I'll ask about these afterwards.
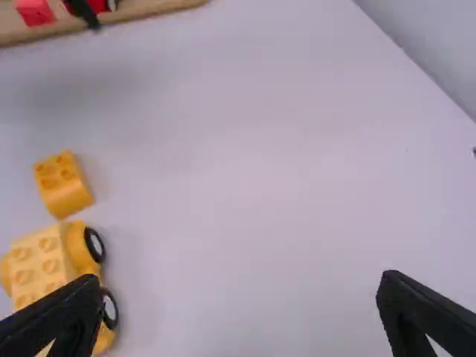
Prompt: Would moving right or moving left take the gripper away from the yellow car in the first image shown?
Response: right

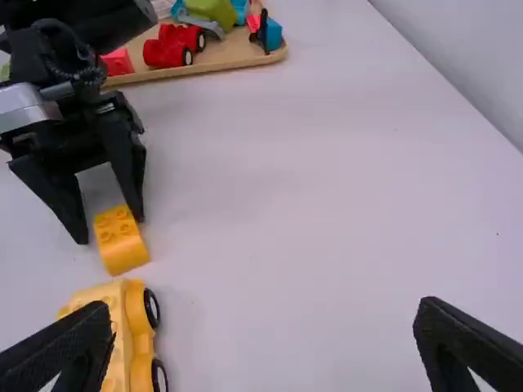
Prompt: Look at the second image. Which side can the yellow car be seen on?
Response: left

